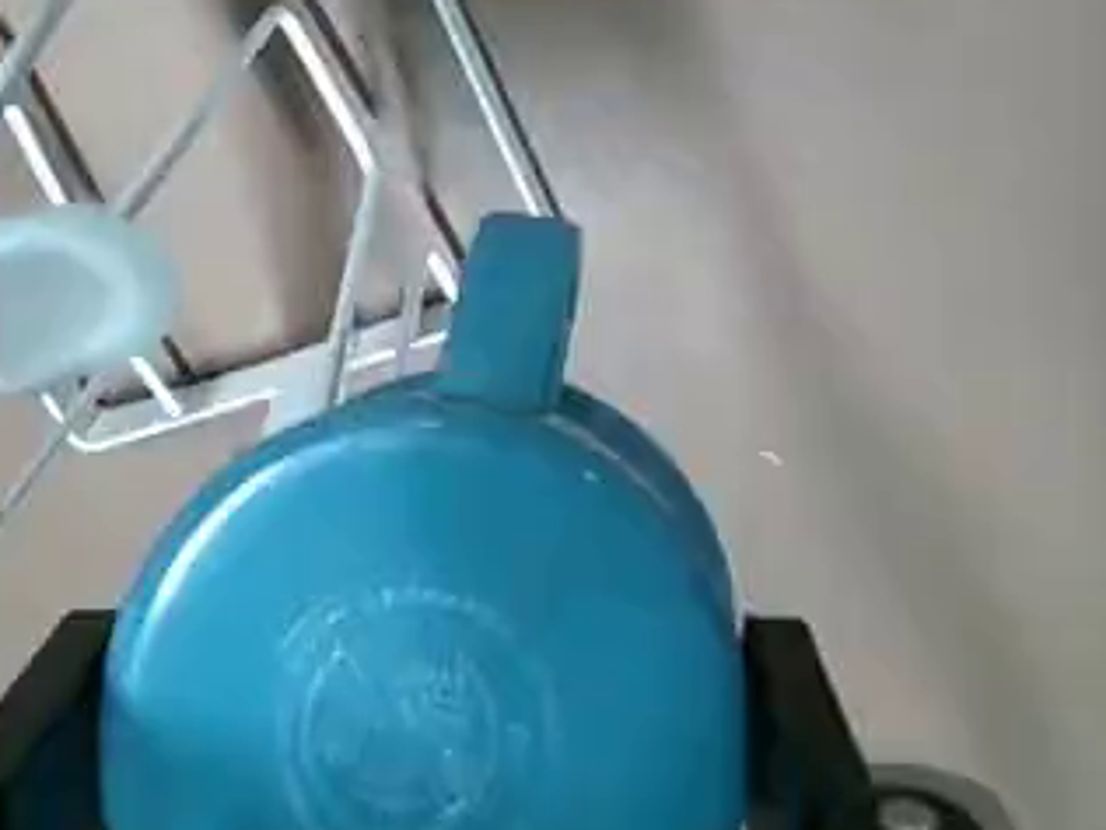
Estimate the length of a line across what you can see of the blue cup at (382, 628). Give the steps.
True size ≈ 5.9 cm
Edges: (113, 628), (736, 628)
Apparent size = 736 − 113 = 623 px
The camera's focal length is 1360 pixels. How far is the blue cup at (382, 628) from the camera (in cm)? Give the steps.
Distance from the camera = focal length × true size ÷ apparent size = 1360 × 5.9 ÷ 623 = 12.9 cm
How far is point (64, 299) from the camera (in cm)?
13.6
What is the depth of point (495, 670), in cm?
12.3
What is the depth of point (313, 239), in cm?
31.6
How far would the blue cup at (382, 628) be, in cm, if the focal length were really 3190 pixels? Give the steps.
Distance from the camera = focal length × true size ÷ apparent size = 3190 × 5.9 ÷ 623 = 30.2 cm
